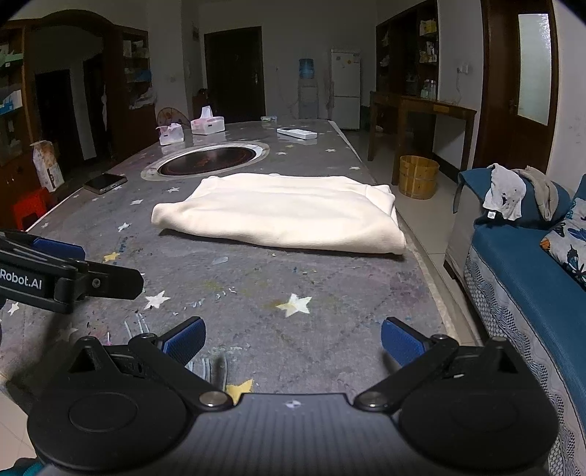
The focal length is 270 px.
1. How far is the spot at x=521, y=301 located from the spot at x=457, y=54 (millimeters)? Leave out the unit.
2502
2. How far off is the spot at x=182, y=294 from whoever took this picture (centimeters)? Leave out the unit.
22.0
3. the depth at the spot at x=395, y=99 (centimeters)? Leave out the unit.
186.4
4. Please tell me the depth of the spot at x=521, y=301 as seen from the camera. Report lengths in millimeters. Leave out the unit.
606
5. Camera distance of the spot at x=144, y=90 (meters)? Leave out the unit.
3.201
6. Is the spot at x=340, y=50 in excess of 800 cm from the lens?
No
